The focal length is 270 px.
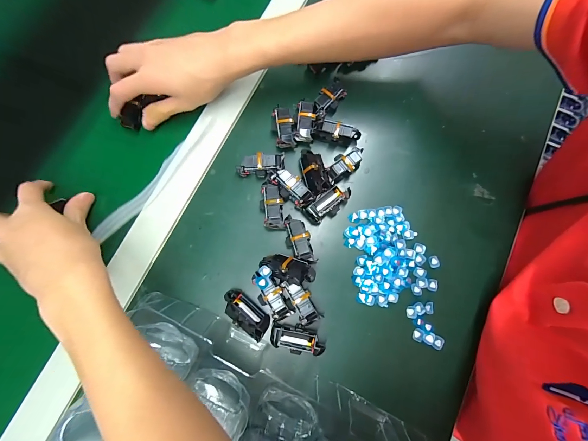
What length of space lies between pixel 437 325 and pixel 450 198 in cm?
14.4

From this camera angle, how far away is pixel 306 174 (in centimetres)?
30.3

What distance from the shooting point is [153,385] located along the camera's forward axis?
0.617 ft

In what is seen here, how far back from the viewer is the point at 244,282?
30.0cm

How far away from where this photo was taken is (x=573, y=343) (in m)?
0.186

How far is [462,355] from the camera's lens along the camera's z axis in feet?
0.922

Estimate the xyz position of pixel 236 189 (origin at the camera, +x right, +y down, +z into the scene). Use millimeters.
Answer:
(-66, -36, 316)

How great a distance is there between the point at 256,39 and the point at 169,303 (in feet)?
0.913

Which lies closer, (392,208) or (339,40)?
(339,40)

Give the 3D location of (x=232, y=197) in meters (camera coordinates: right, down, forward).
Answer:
(-0.071, -0.027, 0.314)

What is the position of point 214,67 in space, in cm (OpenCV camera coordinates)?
(-8.1, -15.7, 28.0)

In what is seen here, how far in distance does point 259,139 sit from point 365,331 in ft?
0.808

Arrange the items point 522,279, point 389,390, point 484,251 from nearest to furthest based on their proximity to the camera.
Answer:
point 522,279 → point 389,390 → point 484,251

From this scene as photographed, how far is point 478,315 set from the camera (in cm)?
29.9

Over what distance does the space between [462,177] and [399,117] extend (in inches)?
4.12

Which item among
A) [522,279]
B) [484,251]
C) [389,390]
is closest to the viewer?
[522,279]

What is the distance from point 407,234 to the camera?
30.4 centimetres

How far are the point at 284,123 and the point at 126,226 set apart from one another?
20.8cm

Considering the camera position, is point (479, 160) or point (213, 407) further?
point (479, 160)

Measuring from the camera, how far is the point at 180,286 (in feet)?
0.953

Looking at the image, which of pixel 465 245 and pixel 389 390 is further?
pixel 465 245

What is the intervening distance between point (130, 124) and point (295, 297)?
0.910ft

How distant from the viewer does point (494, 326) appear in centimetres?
26.2
